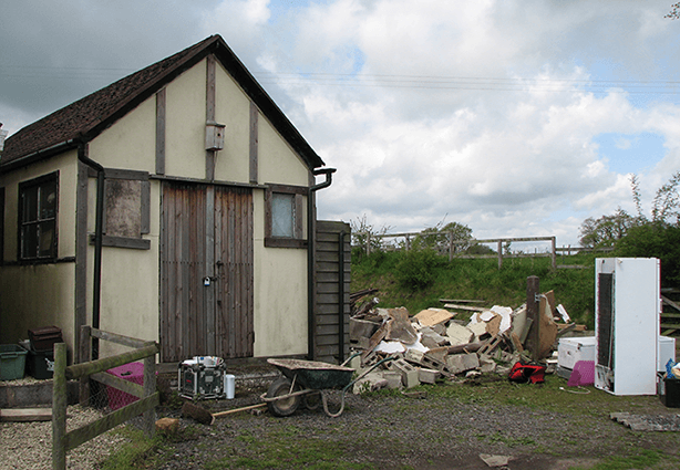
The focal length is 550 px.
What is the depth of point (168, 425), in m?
5.836
